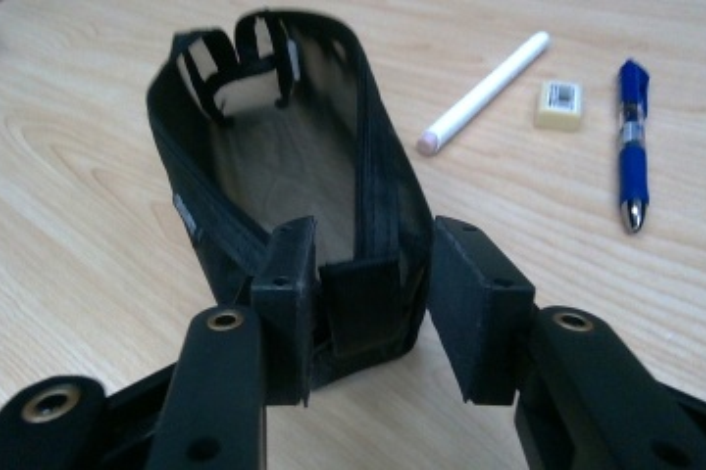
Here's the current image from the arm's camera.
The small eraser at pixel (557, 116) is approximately 0.9 inches in width.
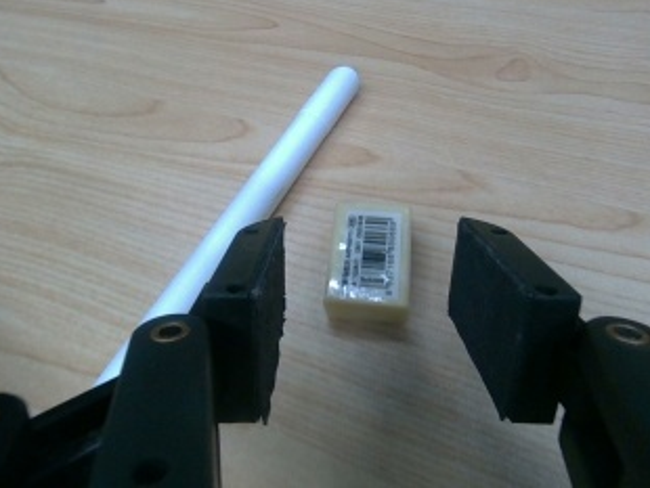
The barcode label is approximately 0.6 inches in width.
